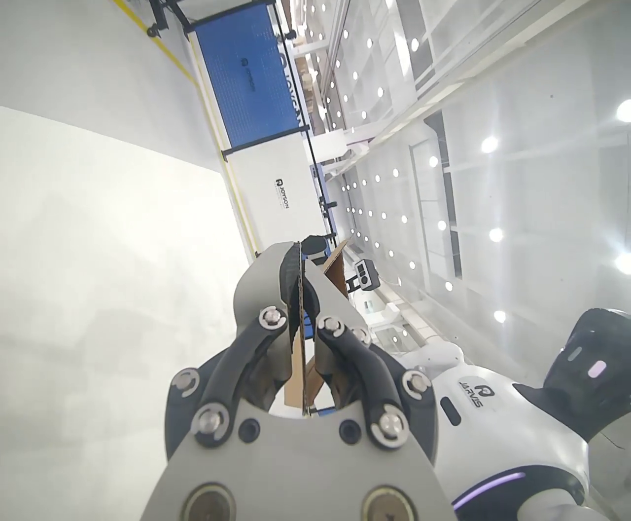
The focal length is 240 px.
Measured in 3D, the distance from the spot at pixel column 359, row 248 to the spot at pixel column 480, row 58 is 6.03 m.
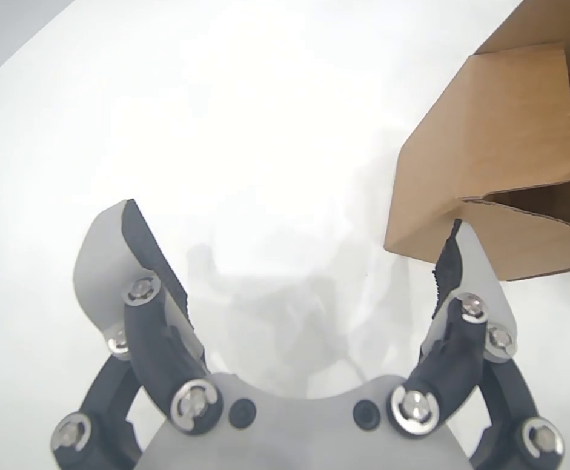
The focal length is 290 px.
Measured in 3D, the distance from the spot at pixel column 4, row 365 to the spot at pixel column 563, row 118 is 0.28 m.
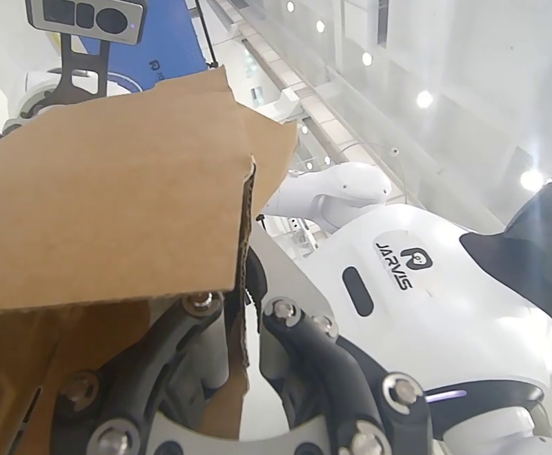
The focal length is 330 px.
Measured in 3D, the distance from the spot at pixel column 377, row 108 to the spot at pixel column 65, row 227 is 6.67 m.
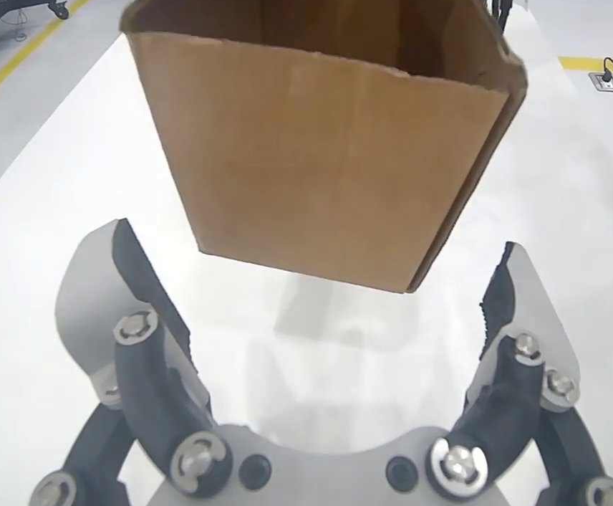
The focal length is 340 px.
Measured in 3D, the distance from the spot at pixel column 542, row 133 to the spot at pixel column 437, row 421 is 0.30 m.
